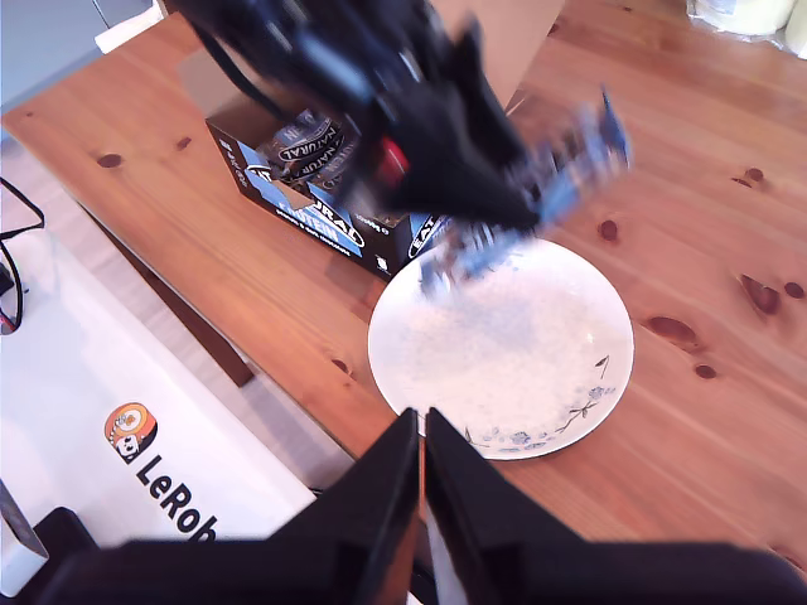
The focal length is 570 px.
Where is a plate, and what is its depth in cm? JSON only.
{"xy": [522, 353], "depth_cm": 44.5}
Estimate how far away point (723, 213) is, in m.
0.512
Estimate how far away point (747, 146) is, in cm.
55.6
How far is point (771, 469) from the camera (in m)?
0.386
